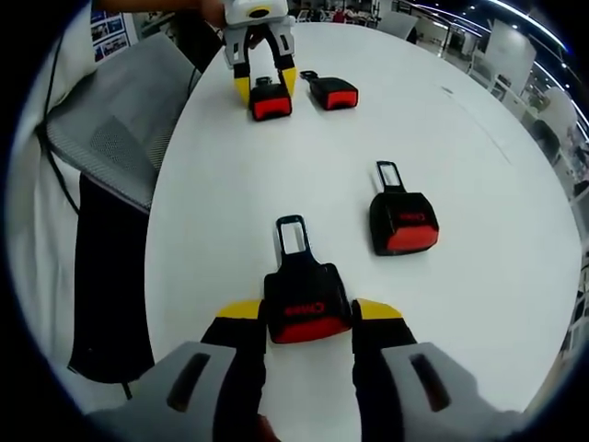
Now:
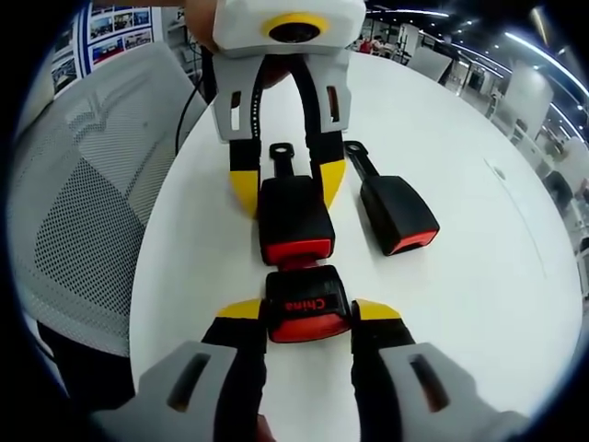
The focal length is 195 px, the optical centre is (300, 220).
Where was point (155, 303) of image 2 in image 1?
[179, 161]
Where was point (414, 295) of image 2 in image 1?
[348, 131]
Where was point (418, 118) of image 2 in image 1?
[364, 59]
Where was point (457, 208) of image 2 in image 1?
[389, 100]
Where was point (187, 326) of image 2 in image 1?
[201, 162]
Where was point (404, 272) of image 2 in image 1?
[339, 121]
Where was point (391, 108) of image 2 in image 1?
[341, 55]
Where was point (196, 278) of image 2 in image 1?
[209, 141]
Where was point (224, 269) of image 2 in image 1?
[226, 132]
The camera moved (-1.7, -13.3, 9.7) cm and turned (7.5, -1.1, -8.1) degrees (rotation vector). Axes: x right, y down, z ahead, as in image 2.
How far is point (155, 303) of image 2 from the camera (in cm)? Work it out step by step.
In image 1: (179, 161)
Lens distortion: too large to triangulate
Depth by eye ≈ 11.5 cm
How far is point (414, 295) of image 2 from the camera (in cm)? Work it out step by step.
In image 1: (348, 131)
Lens distortion: too large to triangulate
Depth by eye ≈ 13.3 cm
